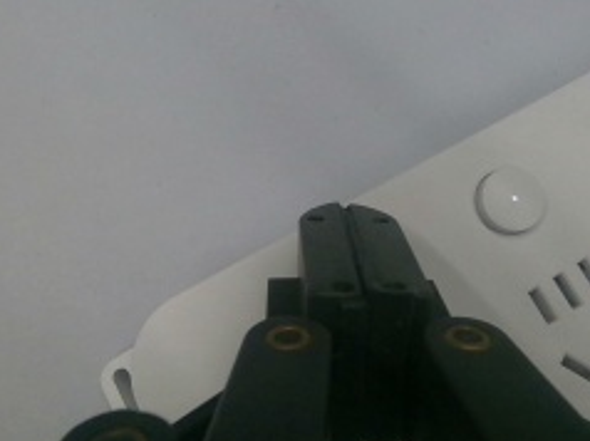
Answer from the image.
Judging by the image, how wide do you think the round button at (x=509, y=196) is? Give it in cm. 1.4 cm
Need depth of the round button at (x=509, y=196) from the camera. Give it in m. 0.114 m
